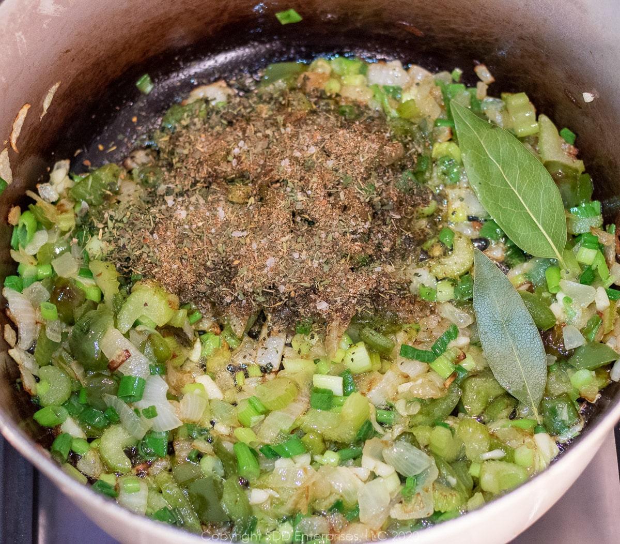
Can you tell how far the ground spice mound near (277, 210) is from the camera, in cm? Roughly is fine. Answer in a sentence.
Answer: The ground spice mound near (277, 210) has a depth from the camera of 31 centimetres.
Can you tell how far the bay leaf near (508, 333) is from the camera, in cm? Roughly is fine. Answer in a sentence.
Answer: The bay leaf near (508, 333) has a depth from the camera of 30 centimetres.
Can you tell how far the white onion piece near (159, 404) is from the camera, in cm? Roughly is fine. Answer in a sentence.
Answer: The white onion piece near (159, 404) has a depth from the camera of 30 centimetres.
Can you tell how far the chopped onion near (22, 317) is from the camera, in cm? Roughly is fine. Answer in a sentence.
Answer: The chopped onion near (22, 317) has a depth from the camera of 31 centimetres.
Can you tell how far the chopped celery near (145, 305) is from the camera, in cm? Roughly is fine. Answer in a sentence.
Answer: The chopped celery near (145, 305) has a depth from the camera of 31 centimetres.
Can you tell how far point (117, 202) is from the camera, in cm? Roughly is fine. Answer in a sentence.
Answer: Point (117, 202) has a depth from the camera of 33 centimetres.
